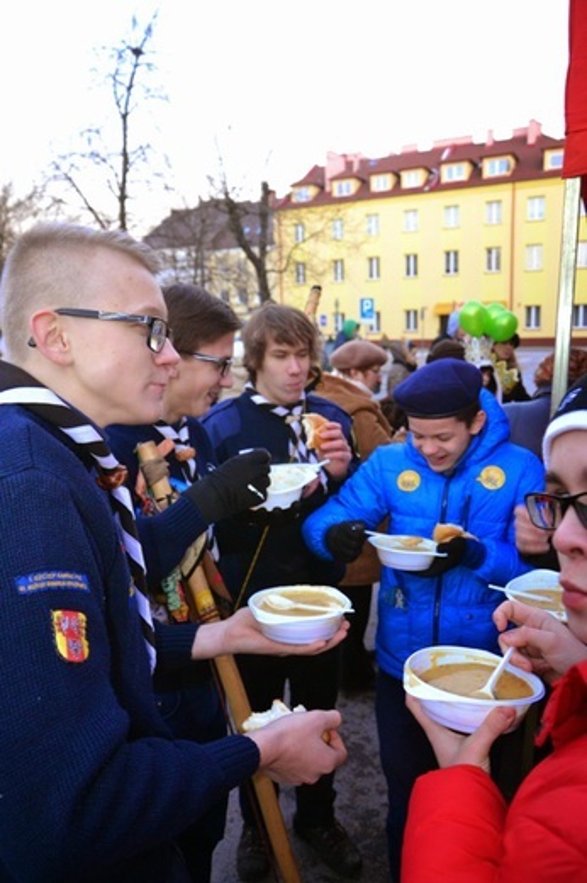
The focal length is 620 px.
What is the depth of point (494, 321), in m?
6.877
